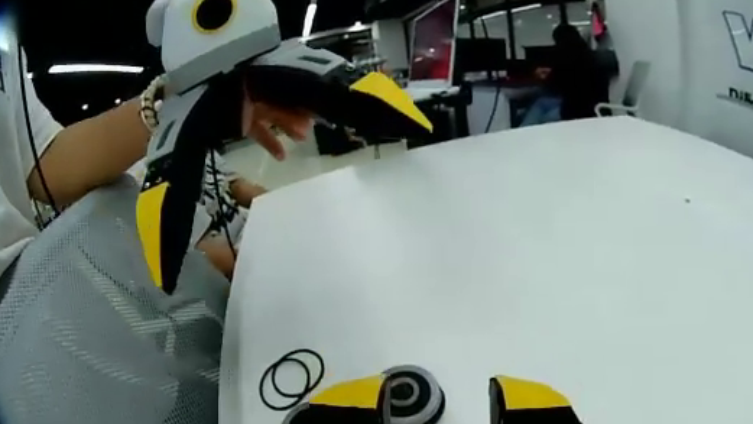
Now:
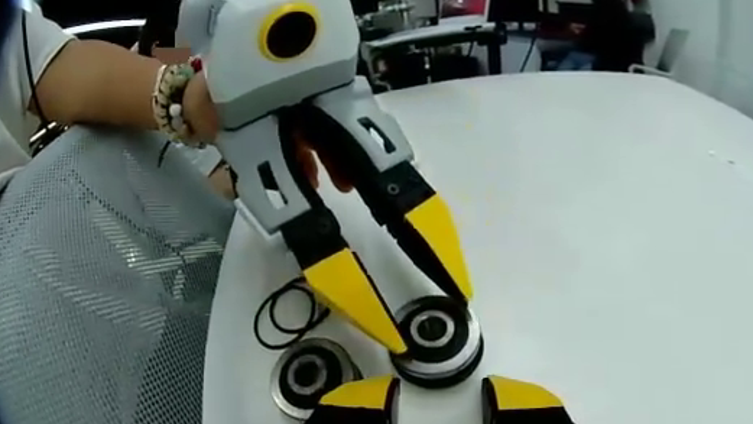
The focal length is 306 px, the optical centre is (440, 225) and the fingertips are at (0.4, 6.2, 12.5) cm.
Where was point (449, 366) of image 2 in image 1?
[418, 417]
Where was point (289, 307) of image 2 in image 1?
[288, 375]
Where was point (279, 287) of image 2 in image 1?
[279, 358]
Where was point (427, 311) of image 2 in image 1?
[398, 378]
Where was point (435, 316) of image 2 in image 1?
[405, 382]
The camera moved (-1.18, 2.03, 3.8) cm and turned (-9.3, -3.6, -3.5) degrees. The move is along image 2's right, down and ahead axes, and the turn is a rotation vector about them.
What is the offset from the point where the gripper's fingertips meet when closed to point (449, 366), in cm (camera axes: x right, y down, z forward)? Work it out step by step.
Match in image 1: (418, 417)
Lens distortion: too large to triangulate
Depth by eye ≈ 11.6 cm
Right of the camera ≈ 0.4 cm
Down from the camera ≈ 5.8 cm
Offset = (right, down, depth) − fingertips = (0.4, 5.8, 11.6) − (0.4, 6.2, 12.5) = (0.0, -0.4, -0.9) cm
Between the fingers? yes
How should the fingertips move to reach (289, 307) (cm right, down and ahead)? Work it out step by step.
Match in image 1: (288, 375)
Lens distortion: too large to triangulate
Depth by eye ≈ 16.5 cm
Right of the camera ≈ -9.1 cm
Down from the camera ≈ 5.0 cm
Offset = (right, down, depth) − fingertips = (-9.1, 5.0, 16.5) − (0.4, 6.2, 12.5) = (-9.5, -1.2, 4.0) cm
Between the fingers? no
